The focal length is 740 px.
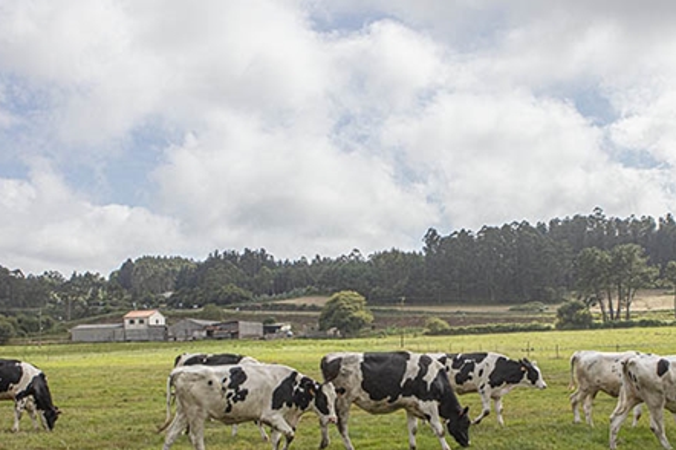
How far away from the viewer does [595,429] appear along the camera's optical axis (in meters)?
16.1

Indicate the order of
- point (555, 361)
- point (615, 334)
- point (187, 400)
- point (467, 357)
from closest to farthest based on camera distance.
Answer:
1. point (187, 400)
2. point (467, 357)
3. point (555, 361)
4. point (615, 334)

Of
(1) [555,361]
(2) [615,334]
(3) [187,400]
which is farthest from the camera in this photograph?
(2) [615,334]

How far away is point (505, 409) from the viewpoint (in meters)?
20.6

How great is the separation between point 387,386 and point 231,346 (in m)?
67.2

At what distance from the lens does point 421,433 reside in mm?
16636

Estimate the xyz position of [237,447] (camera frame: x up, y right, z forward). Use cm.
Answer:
(-481, -210, 1591)

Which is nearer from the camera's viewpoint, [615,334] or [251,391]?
[251,391]

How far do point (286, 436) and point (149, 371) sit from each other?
100ft

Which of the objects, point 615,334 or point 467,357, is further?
point 615,334

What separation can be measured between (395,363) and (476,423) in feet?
13.6

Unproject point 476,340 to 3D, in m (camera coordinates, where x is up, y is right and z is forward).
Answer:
(-11.45, 13.63, 70.42)

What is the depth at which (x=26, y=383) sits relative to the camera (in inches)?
792

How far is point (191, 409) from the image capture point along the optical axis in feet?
46.0

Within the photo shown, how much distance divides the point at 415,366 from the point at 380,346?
5045cm

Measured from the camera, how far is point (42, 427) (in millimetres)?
20153

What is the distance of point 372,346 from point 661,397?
5201 cm

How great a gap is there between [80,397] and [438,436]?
18585 mm

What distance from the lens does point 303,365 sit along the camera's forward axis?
1650 inches

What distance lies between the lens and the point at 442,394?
14.9 m

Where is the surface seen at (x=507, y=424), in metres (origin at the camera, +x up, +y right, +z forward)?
(-5.00, 4.21, 17.62)

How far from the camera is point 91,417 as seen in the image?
22153 millimetres

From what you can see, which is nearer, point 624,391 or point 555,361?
point 624,391
